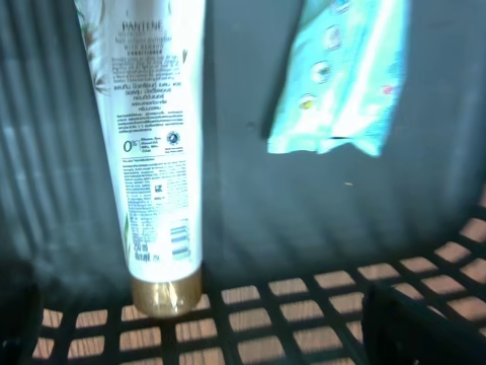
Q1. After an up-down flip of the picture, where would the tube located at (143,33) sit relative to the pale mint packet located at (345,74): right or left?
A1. left

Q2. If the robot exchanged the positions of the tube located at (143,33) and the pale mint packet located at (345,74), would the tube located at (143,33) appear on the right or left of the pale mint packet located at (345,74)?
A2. right

